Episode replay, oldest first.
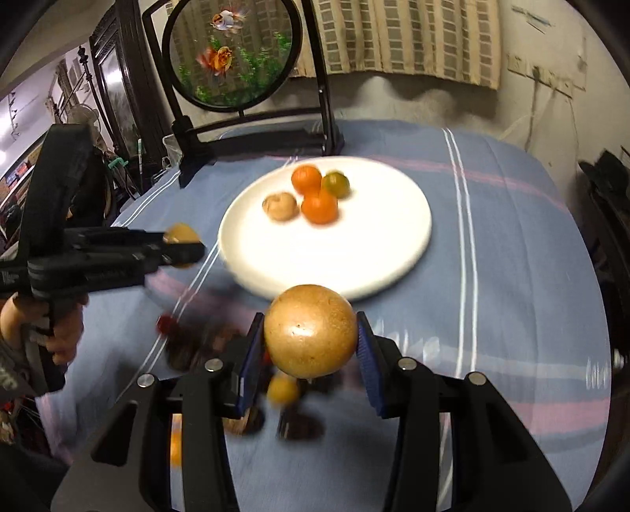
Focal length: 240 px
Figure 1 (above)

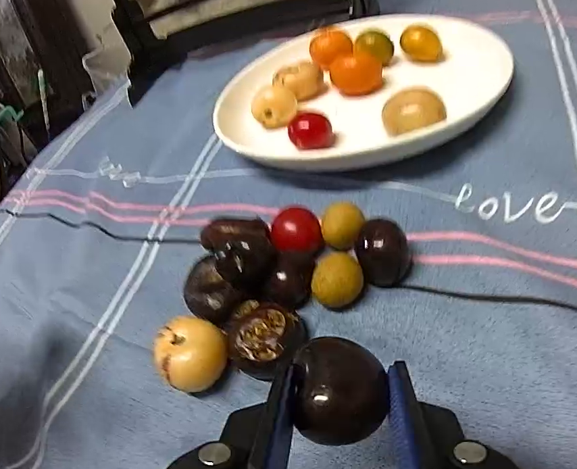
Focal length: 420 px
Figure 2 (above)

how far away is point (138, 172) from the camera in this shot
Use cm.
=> 40.2
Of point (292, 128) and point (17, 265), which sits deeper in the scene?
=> point (17, 265)
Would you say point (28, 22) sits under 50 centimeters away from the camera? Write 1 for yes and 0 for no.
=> 0
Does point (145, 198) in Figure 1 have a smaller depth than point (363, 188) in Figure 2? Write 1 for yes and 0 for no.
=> 0
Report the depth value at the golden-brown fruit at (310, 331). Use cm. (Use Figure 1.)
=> 10.0
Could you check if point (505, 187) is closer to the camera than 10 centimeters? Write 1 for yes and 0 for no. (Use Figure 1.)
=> 0
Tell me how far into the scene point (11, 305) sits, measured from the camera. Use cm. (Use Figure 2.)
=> 33.6
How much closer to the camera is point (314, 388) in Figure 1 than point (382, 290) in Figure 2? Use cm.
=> 3.3
